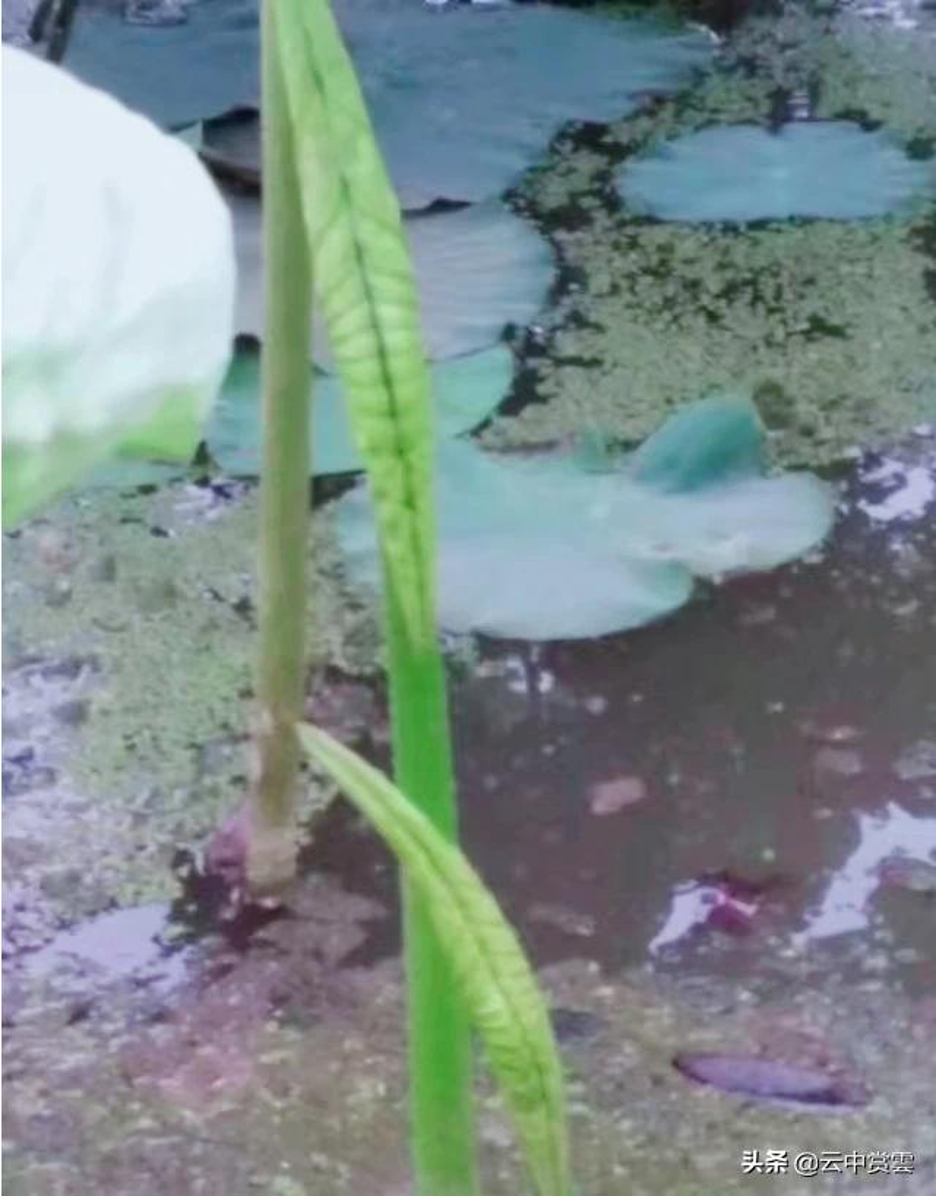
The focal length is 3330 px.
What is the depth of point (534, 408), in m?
1.407
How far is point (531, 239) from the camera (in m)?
1.523
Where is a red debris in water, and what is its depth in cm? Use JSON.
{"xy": [770, 1079], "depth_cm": 103.2}
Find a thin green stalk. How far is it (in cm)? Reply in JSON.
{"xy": [421, 936], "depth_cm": 82.5}
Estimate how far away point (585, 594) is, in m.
1.230
